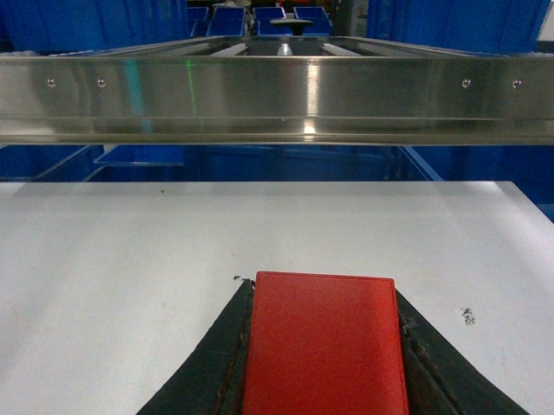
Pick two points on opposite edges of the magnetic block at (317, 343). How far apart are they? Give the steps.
True size ≈ 3.2 cm
Edge pixels: (248, 343), (400, 343)
Size in the image = 400 − 248 = 152 px
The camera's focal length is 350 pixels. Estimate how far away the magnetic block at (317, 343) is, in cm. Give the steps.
Depth = focal length × true size ÷ size in the image = 350 × 3.2 ÷ 152 = 7.4 cm
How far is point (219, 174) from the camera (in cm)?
76.1
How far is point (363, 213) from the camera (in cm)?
44.4
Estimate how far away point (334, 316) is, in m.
0.078
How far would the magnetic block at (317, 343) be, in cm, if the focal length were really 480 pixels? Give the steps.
Depth = focal length × true size ÷ size in the image = 480 × 3.2 ÷ 152 = 10.1 cm
